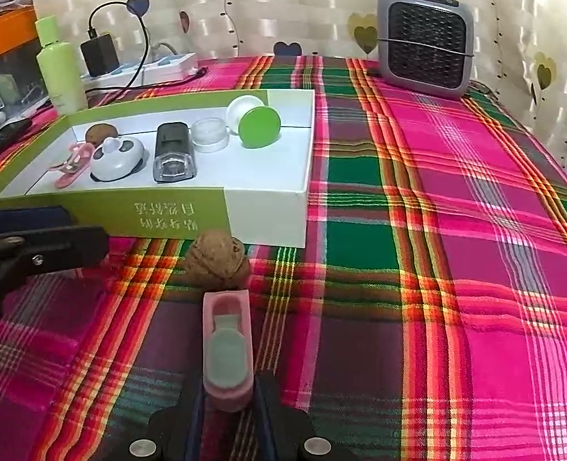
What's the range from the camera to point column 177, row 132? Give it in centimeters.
24.3
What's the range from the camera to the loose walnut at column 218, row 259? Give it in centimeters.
14.0
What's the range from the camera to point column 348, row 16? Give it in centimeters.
50.2
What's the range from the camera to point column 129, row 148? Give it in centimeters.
23.7
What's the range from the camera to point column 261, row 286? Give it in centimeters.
15.7
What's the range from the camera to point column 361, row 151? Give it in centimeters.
25.4
